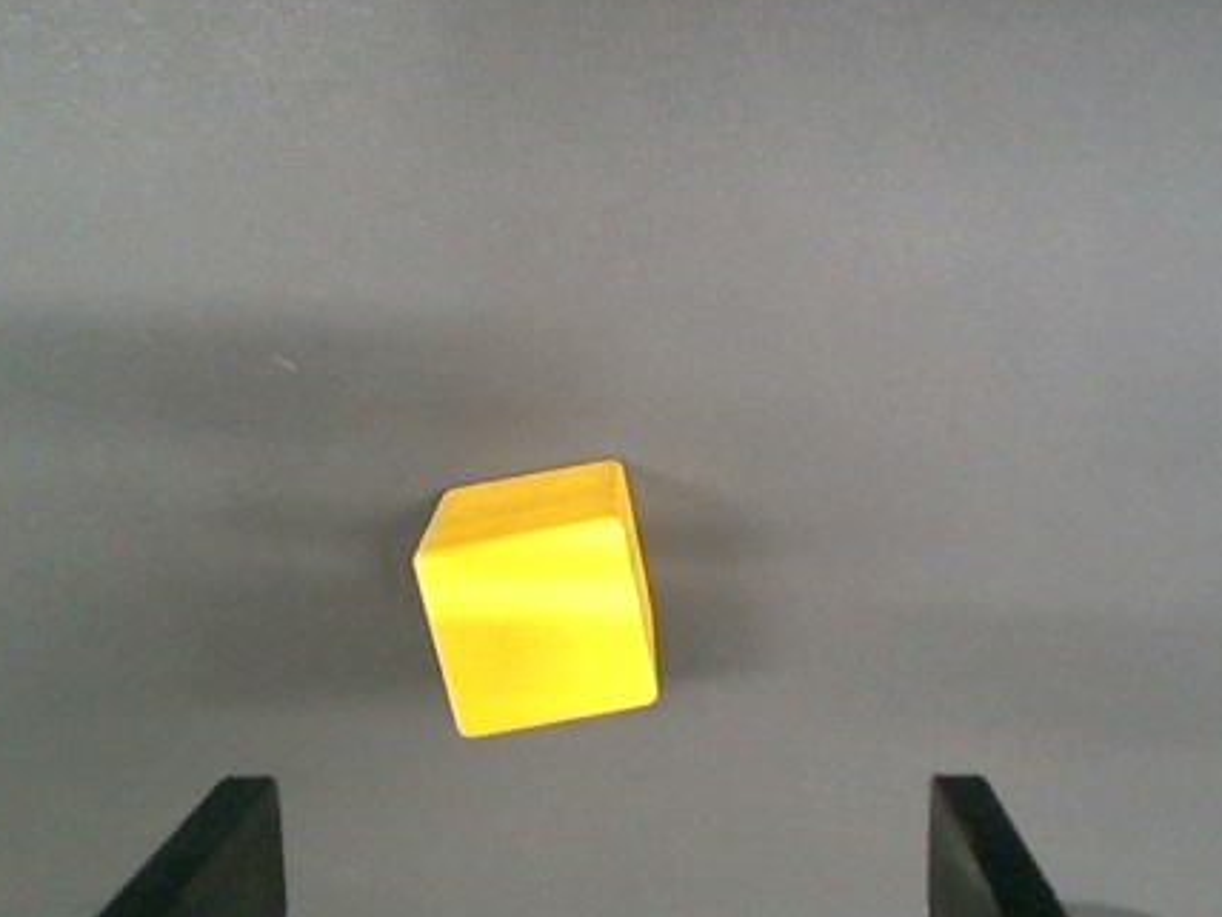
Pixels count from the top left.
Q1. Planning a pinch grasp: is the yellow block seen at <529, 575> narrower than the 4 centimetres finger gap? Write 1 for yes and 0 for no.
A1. 0

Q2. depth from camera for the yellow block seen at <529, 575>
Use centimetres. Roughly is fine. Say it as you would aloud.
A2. Twenty-six centimetres

